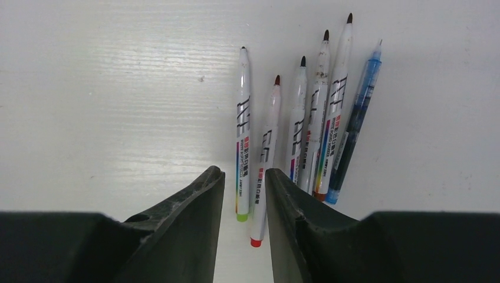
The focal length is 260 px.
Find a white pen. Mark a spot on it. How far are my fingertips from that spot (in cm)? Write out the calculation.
Where the fingertips would meet: at (243, 171), depth ≈ 14.9 cm
White pen: at (269, 135), depth ≈ 19.1 cm
Ahead = object depth − fingertip depth = 19.1 − 14.9 = 4.2 cm
Right of the fingertips ≈ 1.9 cm
Down from the fingertips ≈ -2.2 cm
Distance = √(ahead² + right² + down²) = √(4.2² + 1.9² + (-2.2)²) = 5.1 cm
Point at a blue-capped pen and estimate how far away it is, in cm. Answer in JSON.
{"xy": [368, 79], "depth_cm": 17.9}
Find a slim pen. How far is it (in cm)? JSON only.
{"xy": [339, 75], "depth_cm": 17.7}
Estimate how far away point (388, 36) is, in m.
0.176
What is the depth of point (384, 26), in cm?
17.5
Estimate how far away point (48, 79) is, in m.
0.180
